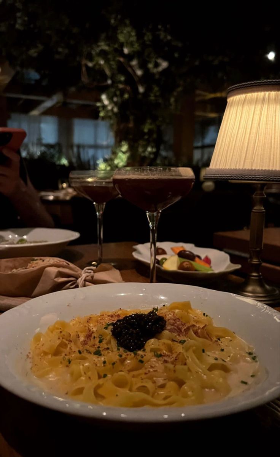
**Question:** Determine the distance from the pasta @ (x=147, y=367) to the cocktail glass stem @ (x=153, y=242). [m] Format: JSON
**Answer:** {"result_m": 0.238}

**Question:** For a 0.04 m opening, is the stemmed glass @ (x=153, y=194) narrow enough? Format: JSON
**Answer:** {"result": false}

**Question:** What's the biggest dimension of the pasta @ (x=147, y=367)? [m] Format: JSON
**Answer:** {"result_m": 0.203}

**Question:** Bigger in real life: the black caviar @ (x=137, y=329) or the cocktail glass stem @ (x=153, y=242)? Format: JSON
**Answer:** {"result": "cocktail glass stem"}

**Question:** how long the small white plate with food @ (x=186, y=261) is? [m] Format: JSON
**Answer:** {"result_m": 0.152}

